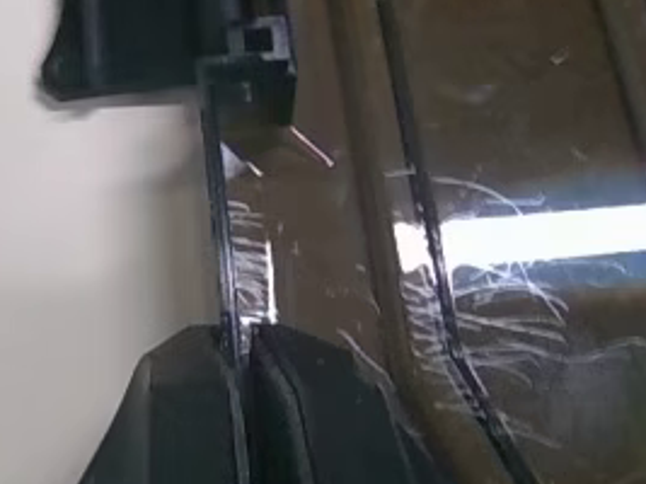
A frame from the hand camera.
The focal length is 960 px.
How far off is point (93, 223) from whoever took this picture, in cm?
That's 11.5cm.
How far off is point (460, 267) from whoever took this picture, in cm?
That's 11.0cm.
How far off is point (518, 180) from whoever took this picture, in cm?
That's 11.5cm.
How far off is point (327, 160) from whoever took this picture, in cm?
That's 11.3cm.
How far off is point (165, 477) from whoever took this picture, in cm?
That's 6.8cm.
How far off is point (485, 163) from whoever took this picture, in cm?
That's 11.6cm.
